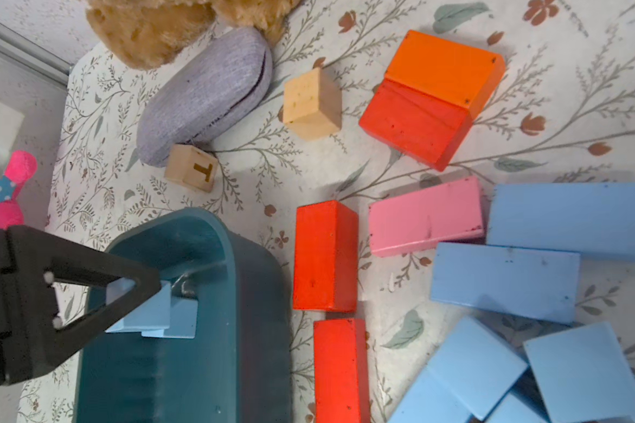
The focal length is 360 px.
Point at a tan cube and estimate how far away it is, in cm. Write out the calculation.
Position in the image: (309, 91)
Edge pixels: (284, 104), (341, 104)
Size in pixels = 341 − 284 = 57 px
Actual size ≈ 3.9 cm
Distance from the camera = focal length × actual size / size in pixels = 360 × 3.9 / 57 = 24.6 cm
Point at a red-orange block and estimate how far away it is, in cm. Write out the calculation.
Position in the image: (341, 367)
Edge pixels: (314, 379), (368, 378)
Size in pixels = √((368 − 314)² + (379 − 378)²) = 54 px
Actual size ≈ 3.1 cm
Distance from the camera = focal length × actual size / size in pixels = 360 × 3.1 / 54 = 20.7 cm
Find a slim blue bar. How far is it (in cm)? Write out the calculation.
Position in the image: (598, 220)
Edge pixels: (571, 251), (575, 183)
Size in pixels = √((575 − 571)² + (251 − 183)²) = 68 px
Actual size ≈ 2.8 cm
Distance from the camera = focal length × actual size / size in pixels = 360 × 2.8 / 68 = 14.8 cm
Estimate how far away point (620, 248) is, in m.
0.148
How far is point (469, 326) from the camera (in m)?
0.163
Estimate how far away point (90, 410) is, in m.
0.258
